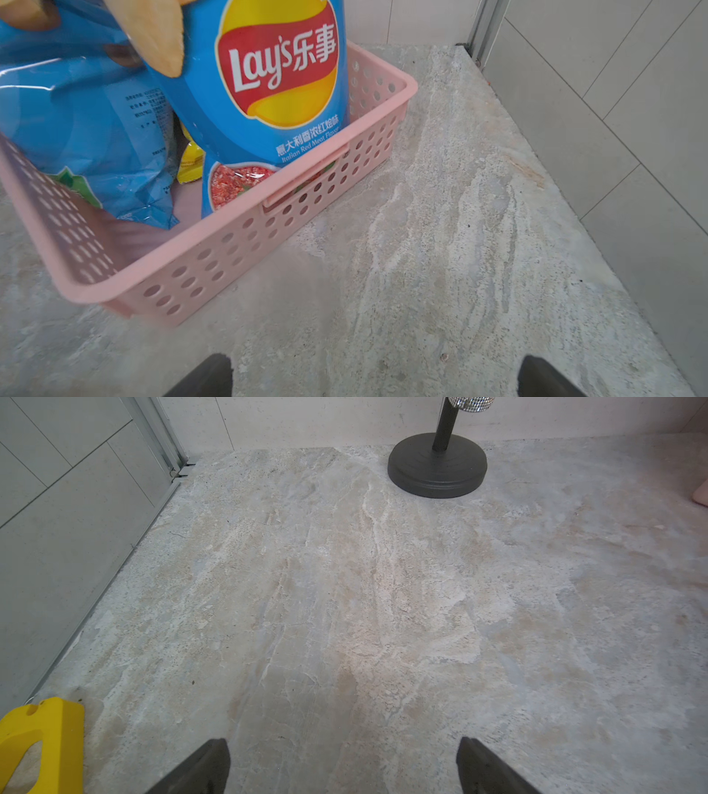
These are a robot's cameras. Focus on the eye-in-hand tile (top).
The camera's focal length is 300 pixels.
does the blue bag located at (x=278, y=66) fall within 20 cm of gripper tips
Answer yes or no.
yes

